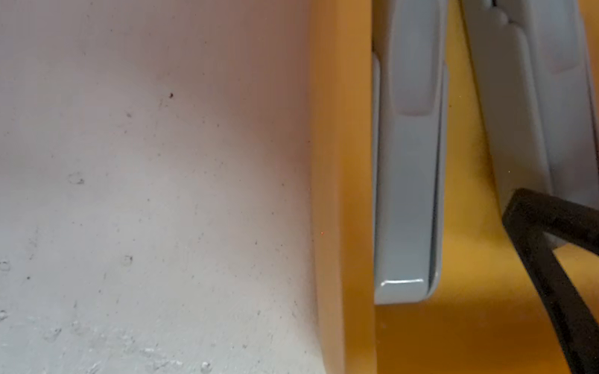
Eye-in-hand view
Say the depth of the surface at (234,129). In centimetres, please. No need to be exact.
About 17 cm.
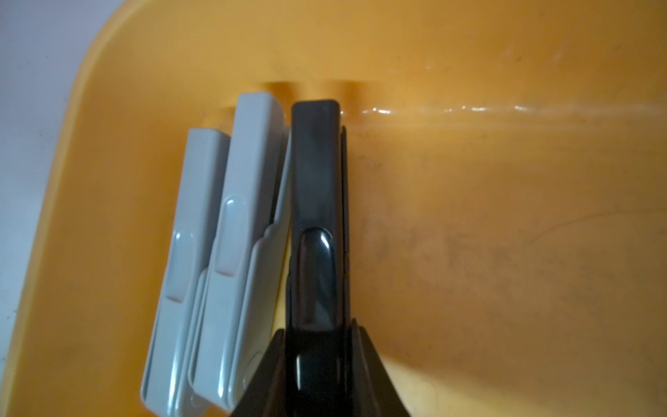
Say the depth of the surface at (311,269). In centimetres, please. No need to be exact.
About 9 cm.
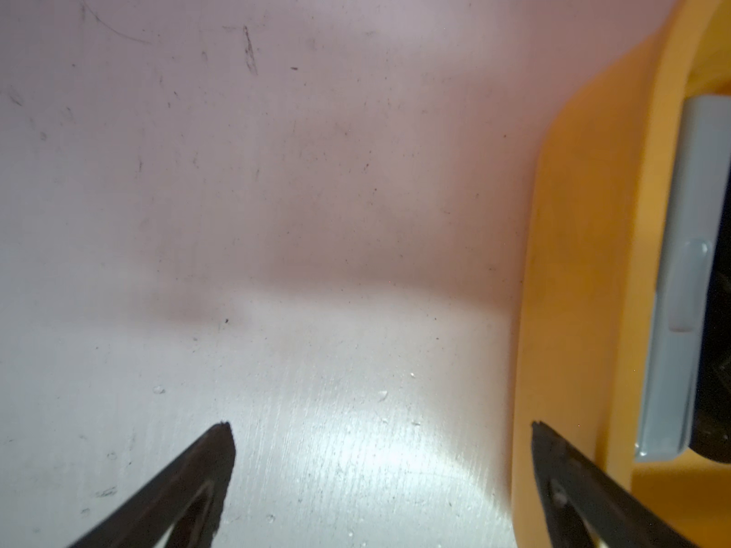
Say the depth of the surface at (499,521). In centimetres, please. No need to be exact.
About 16 cm.
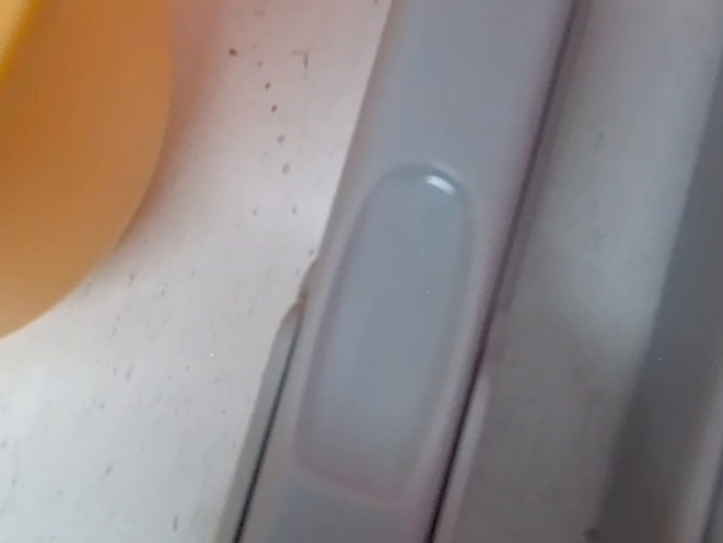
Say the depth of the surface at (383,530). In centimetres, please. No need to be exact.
About 8 cm.
